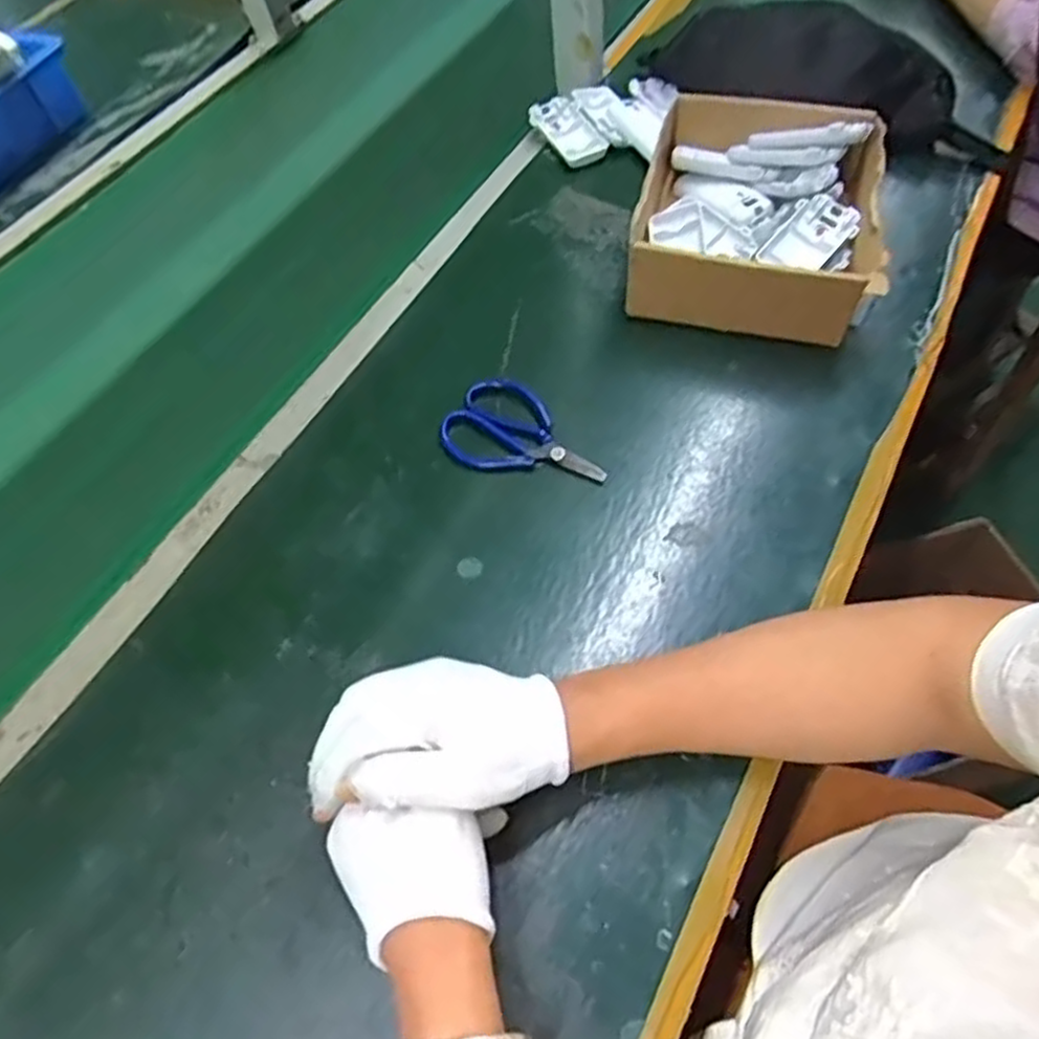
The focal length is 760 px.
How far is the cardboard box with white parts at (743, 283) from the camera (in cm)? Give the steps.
Edge pixels: (627, 250), (888, 251)
True size ≈ 22.4 cm
Apparent size = √((888 - 627)² + (251 - 250)²) = 261 px
Depth = focal length · true size / apparent size = 760 · 22.4 / 261 = 65.2 cm
